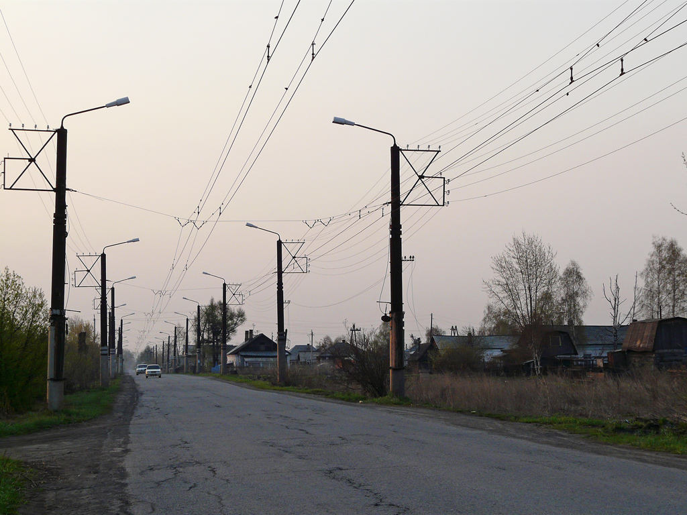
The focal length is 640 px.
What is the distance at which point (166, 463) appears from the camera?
10.0 m

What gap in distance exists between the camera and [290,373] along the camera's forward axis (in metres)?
45.9

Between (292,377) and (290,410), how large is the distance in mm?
24006

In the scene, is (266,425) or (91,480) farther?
(266,425)

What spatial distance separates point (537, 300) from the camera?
198 ft

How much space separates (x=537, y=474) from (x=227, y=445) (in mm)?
5819

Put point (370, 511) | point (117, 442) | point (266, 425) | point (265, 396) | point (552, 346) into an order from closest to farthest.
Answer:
point (370, 511) → point (117, 442) → point (266, 425) → point (265, 396) → point (552, 346)

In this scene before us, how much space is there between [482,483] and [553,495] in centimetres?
95

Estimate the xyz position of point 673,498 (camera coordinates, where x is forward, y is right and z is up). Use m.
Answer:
(7.16, 3.71, -2.72)

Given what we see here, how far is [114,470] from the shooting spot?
976 centimetres

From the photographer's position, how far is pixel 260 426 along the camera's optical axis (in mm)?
15445

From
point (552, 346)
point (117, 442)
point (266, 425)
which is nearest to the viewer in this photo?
point (117, 442)

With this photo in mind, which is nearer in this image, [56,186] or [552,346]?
[56,186]

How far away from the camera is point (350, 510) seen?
6711 millimetres

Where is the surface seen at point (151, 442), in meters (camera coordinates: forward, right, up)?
(12.71, -3.84, -3.71)

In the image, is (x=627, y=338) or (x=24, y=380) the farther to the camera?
(x=627, y=338)

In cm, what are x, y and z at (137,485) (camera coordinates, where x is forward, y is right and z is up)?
(844, -274, -303)

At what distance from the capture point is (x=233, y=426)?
15.5m

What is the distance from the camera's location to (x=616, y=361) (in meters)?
48.0

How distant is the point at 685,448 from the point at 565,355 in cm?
5843

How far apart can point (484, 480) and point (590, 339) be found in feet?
252

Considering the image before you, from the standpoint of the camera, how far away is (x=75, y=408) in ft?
71.4

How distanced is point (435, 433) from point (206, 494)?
679cm
